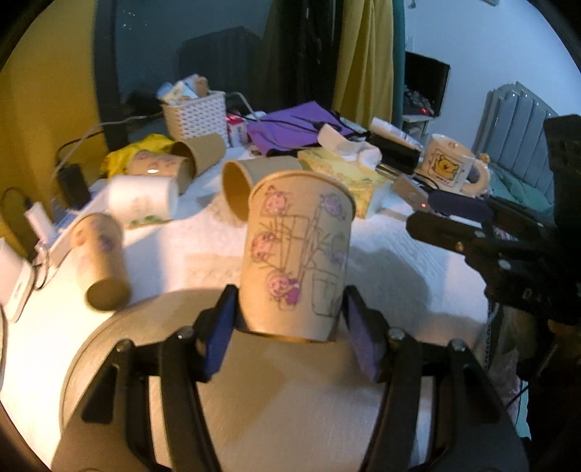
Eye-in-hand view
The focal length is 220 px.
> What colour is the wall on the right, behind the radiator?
The wall is light blue.
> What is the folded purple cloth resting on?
The white table
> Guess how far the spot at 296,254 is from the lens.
0.101 meters
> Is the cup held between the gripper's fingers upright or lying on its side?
The cup in the gripper is upright.
